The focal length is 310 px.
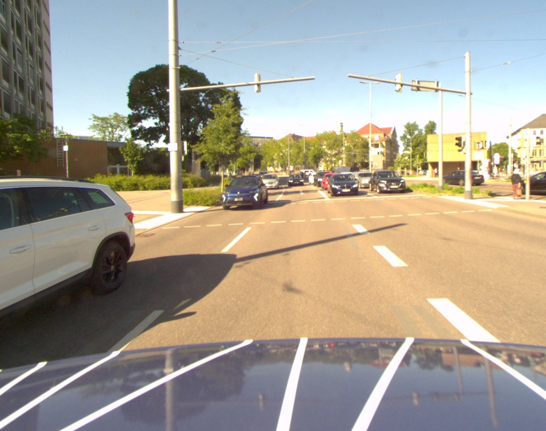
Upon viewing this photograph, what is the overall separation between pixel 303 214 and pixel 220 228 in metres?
3.75

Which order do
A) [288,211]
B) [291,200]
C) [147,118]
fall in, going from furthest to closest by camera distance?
1. [147,118]
2. [291,200]
3. [288,211]

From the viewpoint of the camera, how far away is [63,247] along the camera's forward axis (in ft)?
13.1

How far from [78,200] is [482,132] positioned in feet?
187

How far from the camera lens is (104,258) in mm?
4725

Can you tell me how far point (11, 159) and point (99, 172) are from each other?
702cm

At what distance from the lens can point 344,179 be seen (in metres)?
22.5

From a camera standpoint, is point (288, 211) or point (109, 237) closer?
point (109, 237)

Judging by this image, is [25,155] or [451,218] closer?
[451,218]

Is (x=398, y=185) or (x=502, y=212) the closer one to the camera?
(x=502, y=212)

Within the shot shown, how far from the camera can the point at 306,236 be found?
8.77m

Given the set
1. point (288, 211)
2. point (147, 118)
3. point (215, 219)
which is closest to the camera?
point (215, 219)

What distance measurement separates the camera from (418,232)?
8454 millimetres

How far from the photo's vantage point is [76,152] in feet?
112

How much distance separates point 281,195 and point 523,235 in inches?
687

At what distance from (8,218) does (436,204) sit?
588 inches

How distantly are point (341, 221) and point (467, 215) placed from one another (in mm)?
4544

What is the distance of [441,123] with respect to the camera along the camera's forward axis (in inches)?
783

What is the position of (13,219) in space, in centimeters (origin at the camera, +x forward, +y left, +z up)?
(352, 261, -1)

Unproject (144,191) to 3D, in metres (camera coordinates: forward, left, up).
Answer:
(29.26, 11.27, 2.24)

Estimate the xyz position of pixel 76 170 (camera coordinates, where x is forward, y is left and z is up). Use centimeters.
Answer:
(3435, 1997, 484)

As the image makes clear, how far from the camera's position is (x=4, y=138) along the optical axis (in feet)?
89.6

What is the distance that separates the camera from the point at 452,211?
11800mm
